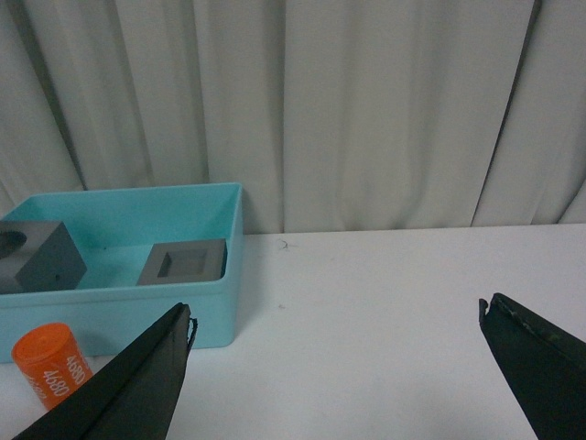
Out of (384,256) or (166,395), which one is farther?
(384,256)

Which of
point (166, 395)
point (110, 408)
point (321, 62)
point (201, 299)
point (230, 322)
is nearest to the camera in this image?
point (110, 408)

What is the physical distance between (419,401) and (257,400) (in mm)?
159

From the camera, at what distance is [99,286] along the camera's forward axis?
0.506 metres

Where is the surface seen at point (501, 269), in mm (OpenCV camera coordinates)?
(300, 66, 523)

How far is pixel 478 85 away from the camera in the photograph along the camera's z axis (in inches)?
18.68

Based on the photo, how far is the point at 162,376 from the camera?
0.083 meters

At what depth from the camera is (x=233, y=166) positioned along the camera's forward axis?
0.544 meters

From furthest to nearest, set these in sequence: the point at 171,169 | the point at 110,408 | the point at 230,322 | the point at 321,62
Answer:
the point at 171,169, the point at 321,62, the point at 230,322, the point at 110,408

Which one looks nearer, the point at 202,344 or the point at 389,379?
the point at 389,379

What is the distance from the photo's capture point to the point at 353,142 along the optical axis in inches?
20.90

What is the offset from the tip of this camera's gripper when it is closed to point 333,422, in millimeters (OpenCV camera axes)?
(30, 162, 238)

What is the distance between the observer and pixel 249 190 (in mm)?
570

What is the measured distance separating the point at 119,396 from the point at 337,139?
486mm

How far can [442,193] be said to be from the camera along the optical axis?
582 millimetres

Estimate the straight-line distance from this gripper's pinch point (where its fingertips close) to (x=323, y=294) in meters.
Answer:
0.394

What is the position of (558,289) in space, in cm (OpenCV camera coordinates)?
(35.7, 8.8, 48.8)

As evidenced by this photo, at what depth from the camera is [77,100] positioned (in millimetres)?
496

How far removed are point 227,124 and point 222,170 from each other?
0.239 feet

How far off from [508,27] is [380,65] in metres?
0.153

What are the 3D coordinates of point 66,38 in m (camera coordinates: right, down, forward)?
(-0.275, -0.224, 0.436)

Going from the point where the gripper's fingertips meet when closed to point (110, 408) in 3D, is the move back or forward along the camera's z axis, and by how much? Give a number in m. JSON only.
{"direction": "back", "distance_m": 0.036}

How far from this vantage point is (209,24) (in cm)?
43.5

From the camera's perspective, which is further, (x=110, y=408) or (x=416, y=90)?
(x=416, y=90)

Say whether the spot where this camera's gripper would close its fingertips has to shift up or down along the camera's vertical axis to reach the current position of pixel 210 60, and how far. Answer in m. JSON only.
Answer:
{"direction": "up", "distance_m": 0.229}

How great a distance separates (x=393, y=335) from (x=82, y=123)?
50.6 cm

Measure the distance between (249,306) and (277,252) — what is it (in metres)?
0.120
